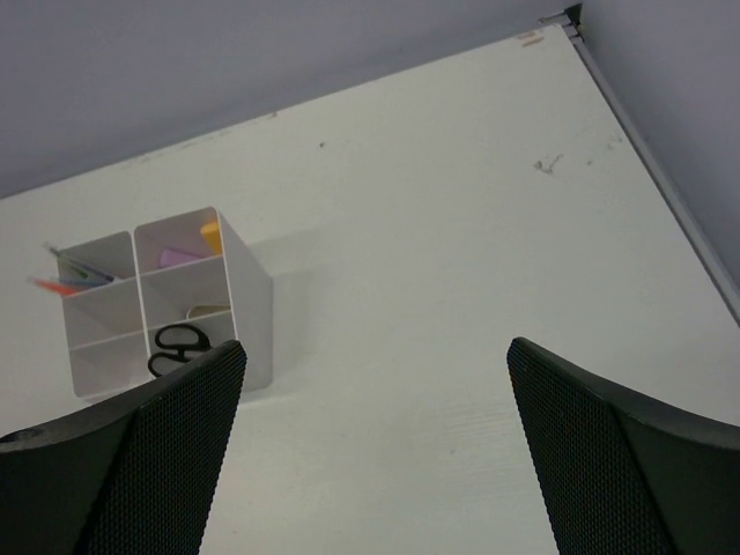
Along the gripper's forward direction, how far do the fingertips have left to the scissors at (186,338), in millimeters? The scissors at (186,338) is 165 millimeters ahead.
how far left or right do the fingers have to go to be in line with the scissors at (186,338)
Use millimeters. For the scissors at (186,338): 190 millimeters left.
